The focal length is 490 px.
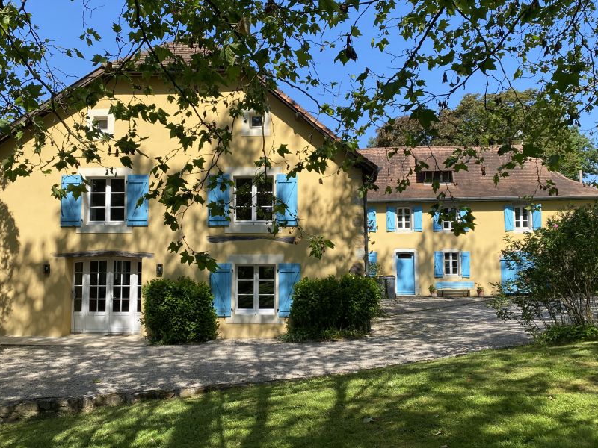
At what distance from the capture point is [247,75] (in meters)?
4.23

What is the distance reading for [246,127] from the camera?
11.6 meters

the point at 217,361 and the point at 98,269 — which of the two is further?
the point at 98,269

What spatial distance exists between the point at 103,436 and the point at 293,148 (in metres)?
8.07

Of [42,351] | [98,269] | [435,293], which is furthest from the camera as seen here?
[435,293]

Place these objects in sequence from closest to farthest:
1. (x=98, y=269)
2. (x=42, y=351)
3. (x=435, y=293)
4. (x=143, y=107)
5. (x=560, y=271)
1. (x=143, y=107)
2. (x=560, y=271)
3. (x=42, y=351)
4. (x=98, y=269)
5. (x=435, y=293)

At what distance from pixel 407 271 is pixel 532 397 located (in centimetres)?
1608

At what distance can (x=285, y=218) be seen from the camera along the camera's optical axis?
37.4 ft

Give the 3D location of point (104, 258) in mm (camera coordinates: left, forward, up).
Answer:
(4682, 11588, -835)

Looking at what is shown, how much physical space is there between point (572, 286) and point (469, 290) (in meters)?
12.8

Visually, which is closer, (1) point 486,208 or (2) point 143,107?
(2) point 143,107

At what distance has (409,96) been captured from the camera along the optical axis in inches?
137

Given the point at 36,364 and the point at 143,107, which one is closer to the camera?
the point at 143,107

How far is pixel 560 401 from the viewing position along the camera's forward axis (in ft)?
15.9

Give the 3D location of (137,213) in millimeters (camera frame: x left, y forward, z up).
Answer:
(3777, 11336, 254)

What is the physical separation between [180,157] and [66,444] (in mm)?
7750

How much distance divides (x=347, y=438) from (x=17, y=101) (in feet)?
13.5

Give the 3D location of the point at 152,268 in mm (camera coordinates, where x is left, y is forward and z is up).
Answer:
(3434, 11376, -1044)

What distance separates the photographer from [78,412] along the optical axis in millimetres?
6012

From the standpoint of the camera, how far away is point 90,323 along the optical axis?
38.0ft

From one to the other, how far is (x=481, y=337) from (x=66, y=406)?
25.0 feet

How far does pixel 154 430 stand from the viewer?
489cm

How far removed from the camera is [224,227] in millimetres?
11451
